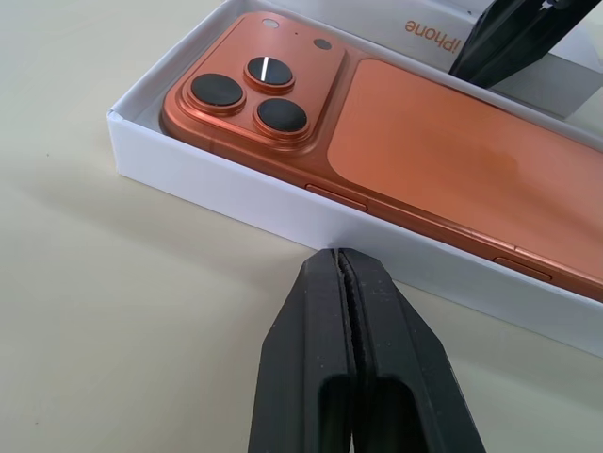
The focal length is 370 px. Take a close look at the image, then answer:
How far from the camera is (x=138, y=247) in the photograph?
0.315 ft

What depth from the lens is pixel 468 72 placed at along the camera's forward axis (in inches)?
6.44

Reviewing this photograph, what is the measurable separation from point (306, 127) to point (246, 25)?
0.05 metres

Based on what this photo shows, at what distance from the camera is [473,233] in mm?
91

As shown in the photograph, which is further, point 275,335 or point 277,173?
point 277,173

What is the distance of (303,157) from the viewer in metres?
0.09

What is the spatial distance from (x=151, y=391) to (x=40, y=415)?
0.02 m

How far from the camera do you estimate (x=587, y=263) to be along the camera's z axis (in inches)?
3.76

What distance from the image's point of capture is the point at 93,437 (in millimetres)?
72

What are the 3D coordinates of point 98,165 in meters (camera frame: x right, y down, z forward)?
(-0.059, -0.018, 0.107)

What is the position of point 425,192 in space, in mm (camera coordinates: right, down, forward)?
(32, -9, 95)

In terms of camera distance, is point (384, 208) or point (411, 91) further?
point (411, 91)

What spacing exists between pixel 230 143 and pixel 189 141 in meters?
0.01

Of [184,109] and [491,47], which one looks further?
[491,47]

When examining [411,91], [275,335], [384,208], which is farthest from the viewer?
[411,91]

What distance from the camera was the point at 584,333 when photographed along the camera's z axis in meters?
0.10

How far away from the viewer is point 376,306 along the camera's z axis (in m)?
0.07

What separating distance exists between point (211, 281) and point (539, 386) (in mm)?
95

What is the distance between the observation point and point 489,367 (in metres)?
0.10

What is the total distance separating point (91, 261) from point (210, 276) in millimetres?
29

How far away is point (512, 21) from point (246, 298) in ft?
0.51

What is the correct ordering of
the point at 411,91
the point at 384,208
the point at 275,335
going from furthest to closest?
the point at 411,91, the point at 384,208, the point at 275,335

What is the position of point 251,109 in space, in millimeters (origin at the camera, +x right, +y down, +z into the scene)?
(-13, -30, 96)
